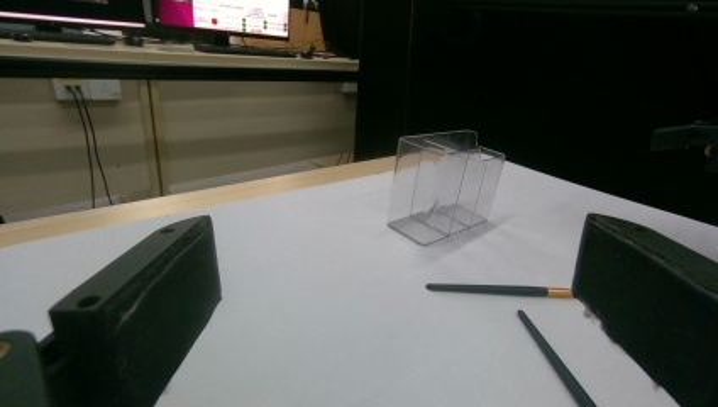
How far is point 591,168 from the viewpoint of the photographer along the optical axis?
3.233 feet

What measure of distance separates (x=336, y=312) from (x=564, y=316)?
0.623 ft

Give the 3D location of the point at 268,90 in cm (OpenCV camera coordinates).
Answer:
(-39.4, -48.8, 158.5)

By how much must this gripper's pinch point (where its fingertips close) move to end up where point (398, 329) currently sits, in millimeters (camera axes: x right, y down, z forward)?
(19, 85, 155)

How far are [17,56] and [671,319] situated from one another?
1096 mm

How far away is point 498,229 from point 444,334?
208 millimetres

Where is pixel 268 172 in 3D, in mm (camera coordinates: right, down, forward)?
(-424, -147, 1712)

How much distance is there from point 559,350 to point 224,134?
1.498 metres

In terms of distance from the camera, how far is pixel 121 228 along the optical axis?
350mm

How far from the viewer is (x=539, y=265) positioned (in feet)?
1.228

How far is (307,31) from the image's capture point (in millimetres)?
2091

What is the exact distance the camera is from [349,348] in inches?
9.71

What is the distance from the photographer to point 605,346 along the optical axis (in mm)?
275

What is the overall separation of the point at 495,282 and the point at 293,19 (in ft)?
6.750

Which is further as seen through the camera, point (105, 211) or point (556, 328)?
point (105, 211)

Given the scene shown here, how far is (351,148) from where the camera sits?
2035 mm

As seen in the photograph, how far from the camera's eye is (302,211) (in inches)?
16.85

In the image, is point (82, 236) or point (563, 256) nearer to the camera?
point (82, 236)

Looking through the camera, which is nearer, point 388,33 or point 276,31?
point 388,33

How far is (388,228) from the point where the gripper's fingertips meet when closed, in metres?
0.301

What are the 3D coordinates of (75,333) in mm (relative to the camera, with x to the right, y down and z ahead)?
(-40, 18, 52)

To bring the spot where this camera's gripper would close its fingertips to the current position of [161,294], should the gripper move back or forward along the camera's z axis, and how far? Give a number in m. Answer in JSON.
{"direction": "back", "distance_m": 0.049}

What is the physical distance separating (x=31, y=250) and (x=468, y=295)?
368 millimetres

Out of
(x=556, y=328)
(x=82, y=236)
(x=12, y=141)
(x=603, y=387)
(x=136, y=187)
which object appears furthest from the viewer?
(x=136, y=187)

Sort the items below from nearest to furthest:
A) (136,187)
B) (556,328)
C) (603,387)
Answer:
(603,387)
(556,328)
(136,187)

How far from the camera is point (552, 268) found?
0.370 m

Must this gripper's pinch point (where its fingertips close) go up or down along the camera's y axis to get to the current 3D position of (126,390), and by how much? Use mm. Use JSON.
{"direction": "down", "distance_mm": 21}
